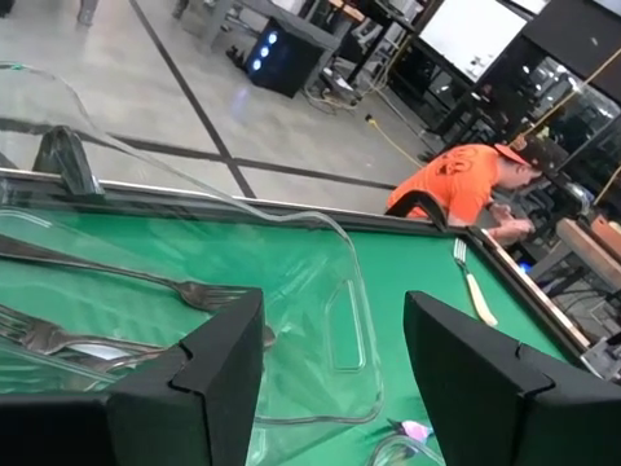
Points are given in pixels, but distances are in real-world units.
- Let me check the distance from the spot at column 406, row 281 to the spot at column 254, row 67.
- Estimated: 309.6 centimetres.
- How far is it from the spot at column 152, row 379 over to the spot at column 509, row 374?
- ~5.4 centimetres
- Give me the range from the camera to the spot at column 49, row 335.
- About 23.9 centimetres from the camera.
